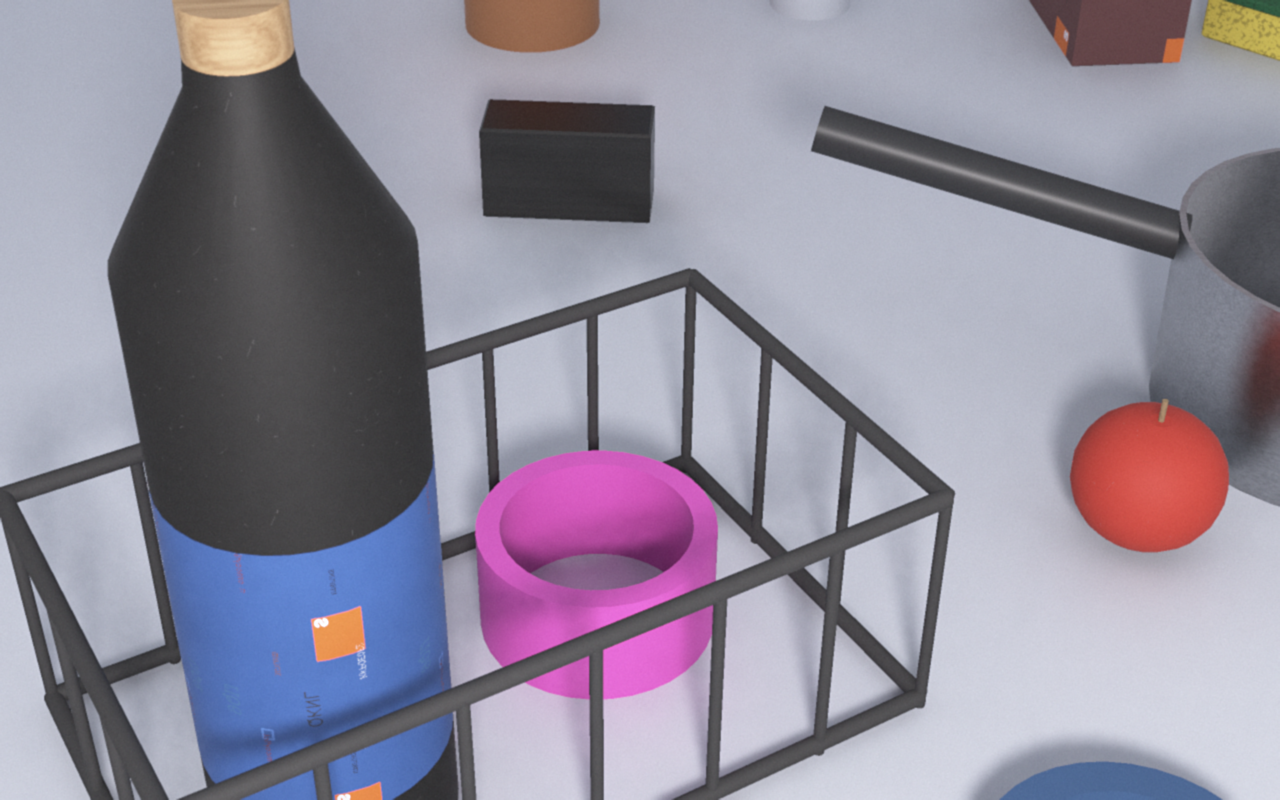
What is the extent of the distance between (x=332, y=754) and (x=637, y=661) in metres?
0.179

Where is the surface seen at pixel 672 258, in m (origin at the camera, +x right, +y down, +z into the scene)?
(0.017, -0.075, 0.965)

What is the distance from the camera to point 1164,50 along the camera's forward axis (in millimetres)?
1153

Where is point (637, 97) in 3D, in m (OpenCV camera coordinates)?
(-0.002, -0.184, 1.115)

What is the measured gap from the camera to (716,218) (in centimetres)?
99.9

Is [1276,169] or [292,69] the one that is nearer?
[292,69]

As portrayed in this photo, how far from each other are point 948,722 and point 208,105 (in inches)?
14.70

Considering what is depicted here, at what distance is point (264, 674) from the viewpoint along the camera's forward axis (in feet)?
1.857

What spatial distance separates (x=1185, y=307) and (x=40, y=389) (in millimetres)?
529

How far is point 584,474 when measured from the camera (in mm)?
748

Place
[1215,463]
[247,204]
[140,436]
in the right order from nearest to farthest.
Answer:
[247,204], [140,436], [1215,463]

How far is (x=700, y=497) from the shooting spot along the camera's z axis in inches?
28.70

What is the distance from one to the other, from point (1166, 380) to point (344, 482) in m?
0.450

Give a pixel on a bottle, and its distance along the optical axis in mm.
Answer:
(285,419), 509 mm

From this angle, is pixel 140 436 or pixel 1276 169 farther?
pixel 1276 169

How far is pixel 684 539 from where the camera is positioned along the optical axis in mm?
738

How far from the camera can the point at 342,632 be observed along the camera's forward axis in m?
0.560

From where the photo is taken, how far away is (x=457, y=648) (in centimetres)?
72.7
